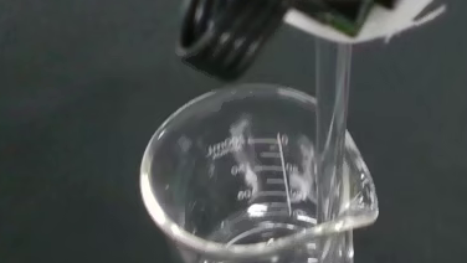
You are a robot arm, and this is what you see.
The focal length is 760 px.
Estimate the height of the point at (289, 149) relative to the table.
roughly 0.070 m
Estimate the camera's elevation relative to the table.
roughly 0.289 m
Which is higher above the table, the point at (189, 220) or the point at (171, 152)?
the point at (171, 152)
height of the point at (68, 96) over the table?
roughly 0.000 m
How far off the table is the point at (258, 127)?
roughly 0.080 m
